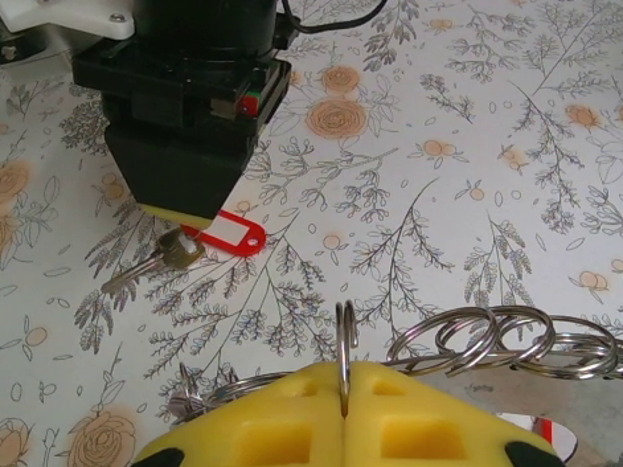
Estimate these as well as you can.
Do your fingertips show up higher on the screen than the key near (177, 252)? no
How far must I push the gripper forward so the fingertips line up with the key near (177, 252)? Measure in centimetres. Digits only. 16.0
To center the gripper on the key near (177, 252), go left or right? left
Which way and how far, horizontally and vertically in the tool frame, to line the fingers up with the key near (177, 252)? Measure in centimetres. 8.4 left, 7.0 down
